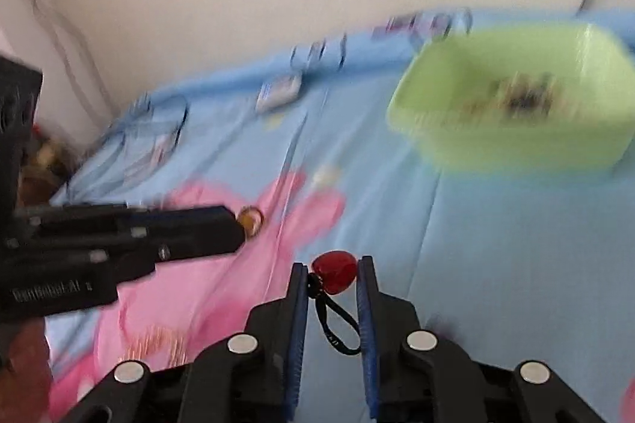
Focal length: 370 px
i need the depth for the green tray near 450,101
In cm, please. It's roughly 31 centimeters from the lens.
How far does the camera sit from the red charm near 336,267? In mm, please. It's roughly 122 millimeters from the lens.
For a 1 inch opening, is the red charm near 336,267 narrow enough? Yes.
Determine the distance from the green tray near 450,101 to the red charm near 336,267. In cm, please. Somewhere around 24 centimeters.
